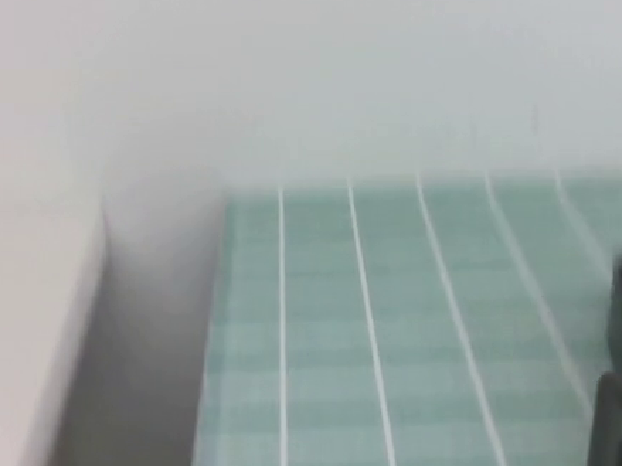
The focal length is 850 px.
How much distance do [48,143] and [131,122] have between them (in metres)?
0.060

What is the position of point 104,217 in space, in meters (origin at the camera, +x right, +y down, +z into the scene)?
(-0.153, -0.012, 0.639)

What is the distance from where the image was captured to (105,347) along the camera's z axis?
697 millimetres

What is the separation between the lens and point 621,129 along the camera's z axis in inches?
24.66

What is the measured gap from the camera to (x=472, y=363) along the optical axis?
453 millimetres

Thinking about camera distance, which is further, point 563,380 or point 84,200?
point 84,200

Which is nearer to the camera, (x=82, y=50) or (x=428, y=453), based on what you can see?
(x=428, y=453)

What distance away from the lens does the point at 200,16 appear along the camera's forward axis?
57.2cm

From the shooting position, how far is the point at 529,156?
24.95 inches

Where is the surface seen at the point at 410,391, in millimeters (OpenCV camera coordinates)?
(50, 80, 434)

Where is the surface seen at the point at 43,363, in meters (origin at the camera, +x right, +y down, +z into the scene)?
(-0.144, 0.070, 0.468)

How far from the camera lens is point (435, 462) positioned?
39.2cm

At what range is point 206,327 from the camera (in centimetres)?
69.0

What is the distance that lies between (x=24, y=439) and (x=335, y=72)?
316mm

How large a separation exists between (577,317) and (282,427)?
18.4 centimetres

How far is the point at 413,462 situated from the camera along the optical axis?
0.392m

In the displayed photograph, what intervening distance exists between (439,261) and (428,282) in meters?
0.026

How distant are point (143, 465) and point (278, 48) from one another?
1.294 feet

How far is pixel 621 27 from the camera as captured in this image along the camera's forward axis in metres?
0.586

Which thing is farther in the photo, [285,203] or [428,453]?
[285,203]

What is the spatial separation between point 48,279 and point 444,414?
267mm
